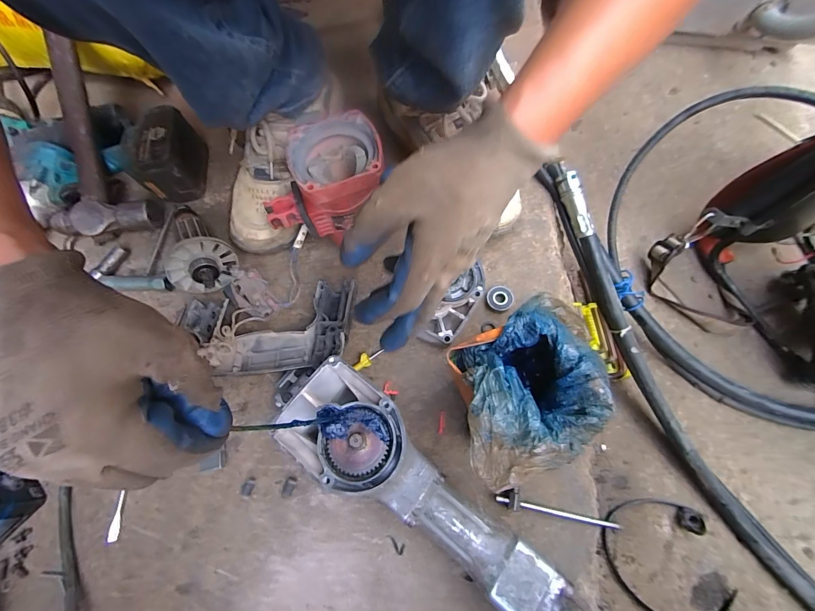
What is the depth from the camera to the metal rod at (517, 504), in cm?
34.0
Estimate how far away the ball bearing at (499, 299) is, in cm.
42.5
